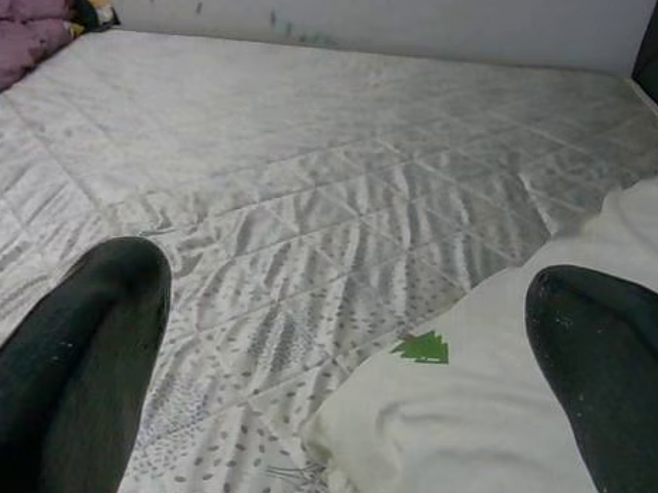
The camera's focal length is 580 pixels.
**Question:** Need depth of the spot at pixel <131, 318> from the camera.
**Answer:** The depth is 0.082 m.

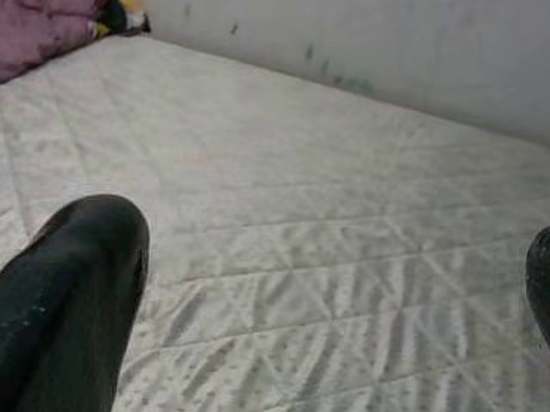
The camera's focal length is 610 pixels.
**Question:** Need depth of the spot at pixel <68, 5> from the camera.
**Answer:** The depth is 1.346 m.

